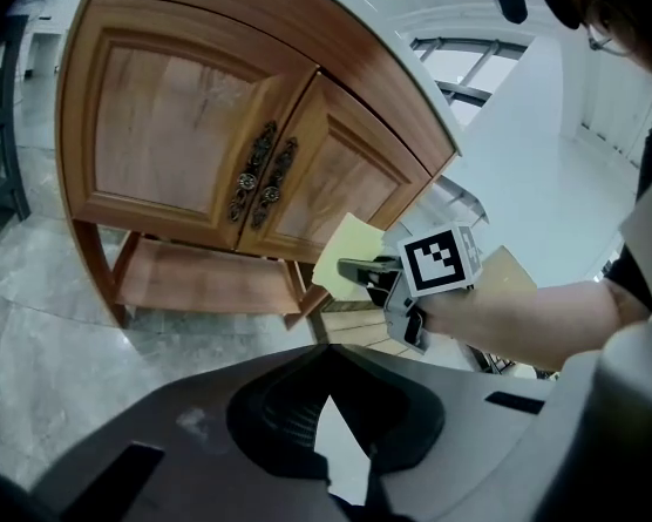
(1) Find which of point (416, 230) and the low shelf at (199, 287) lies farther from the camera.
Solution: point (416, 230)
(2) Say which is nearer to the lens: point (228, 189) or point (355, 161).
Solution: point (228, 189)
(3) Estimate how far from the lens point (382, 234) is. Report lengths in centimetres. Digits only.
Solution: 26.1
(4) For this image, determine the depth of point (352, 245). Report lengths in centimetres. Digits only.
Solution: 27.8
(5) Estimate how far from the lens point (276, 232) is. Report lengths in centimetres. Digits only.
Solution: 29.7
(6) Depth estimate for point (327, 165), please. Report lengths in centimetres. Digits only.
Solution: 23.5
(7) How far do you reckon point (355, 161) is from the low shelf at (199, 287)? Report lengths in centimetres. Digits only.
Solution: 50.7
